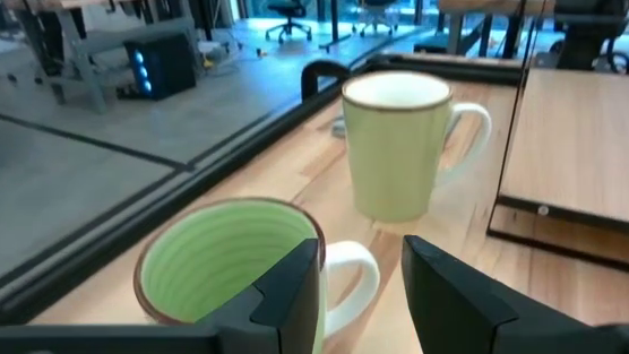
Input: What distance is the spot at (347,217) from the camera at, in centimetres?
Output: Around 36.2 centimetres.
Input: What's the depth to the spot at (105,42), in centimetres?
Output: 312.1 centimetres.
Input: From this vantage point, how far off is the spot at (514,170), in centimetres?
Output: 33.1 centimetres or so.
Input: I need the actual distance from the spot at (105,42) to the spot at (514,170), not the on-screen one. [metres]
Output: Looks like 3.569 metres.
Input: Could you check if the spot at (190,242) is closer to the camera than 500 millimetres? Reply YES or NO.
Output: YES.
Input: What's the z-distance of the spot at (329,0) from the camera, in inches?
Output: About 192.9 inches.
